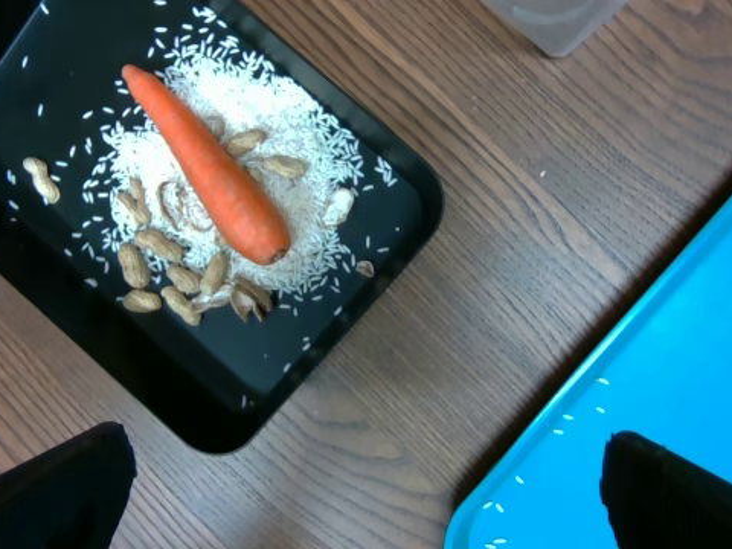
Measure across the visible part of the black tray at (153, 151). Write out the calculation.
Physical size ≈ 18.9 cm
Edge pixels: (25, 295), (265, 27)
Size in the image = √((265 − 25)² + (295 − 27)²) = 360 px
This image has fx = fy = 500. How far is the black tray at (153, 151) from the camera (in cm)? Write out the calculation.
Distance from the camera = focal length × physical size / size in the image = 500 × 18.9 / 360 = 26.2 cm
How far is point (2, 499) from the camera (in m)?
0.06
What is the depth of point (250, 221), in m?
0.24
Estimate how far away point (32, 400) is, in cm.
30.2
